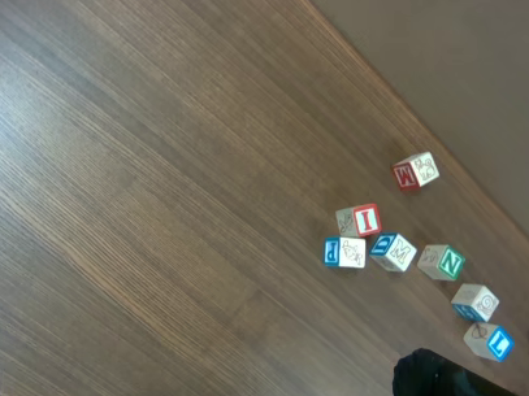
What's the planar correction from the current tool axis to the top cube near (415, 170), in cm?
To line the gripper up with the top cube near (415, 170) in its own frame, it should move 23.0cm to the right and 7.8cm down.
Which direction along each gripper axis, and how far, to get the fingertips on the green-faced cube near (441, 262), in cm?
You'd move 25.9cm to the right, 17.0cm down and 32.5cm forward.
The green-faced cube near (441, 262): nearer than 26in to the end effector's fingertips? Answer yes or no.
Yes.
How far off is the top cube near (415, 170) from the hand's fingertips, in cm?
It measures 44.1cm.
